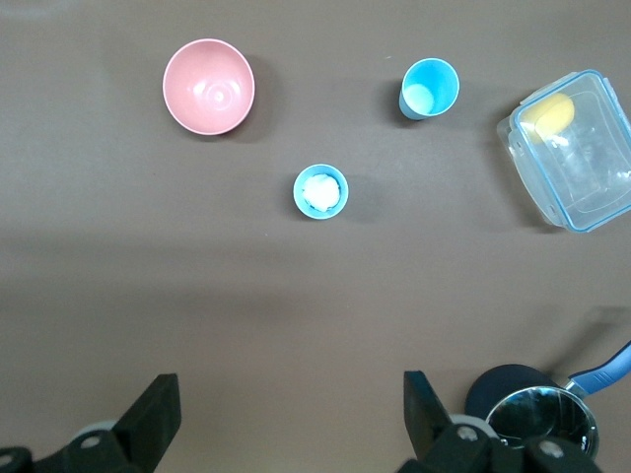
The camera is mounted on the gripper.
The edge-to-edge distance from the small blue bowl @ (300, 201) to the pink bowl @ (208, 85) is 12.2 centimetres.
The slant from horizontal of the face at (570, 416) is 44°.
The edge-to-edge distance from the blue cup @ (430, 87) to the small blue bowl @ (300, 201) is 12.6 centimetres.
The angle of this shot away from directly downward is 7°.
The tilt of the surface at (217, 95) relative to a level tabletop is 5°.
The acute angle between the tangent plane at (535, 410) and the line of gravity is 82°.
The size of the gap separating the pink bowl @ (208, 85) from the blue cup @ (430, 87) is 21.4 centimetres.
